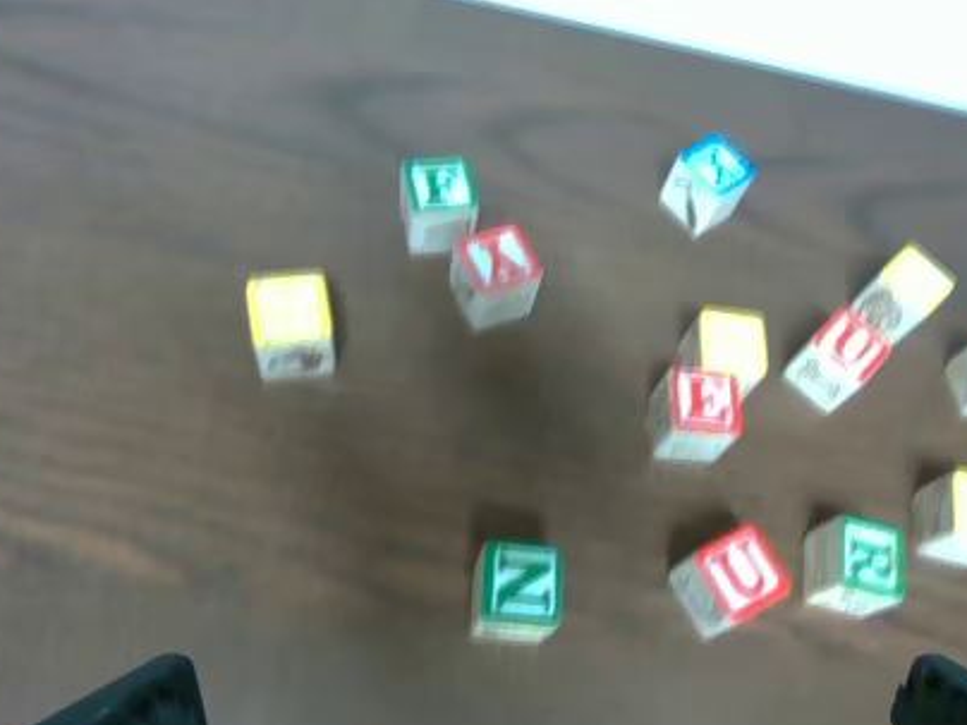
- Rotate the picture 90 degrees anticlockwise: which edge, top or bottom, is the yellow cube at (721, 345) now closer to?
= top
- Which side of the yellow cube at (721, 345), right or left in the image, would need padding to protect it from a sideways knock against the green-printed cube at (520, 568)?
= left
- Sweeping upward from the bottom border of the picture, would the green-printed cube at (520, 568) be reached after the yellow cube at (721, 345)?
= no
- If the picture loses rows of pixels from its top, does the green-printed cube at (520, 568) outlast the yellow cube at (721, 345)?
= yes
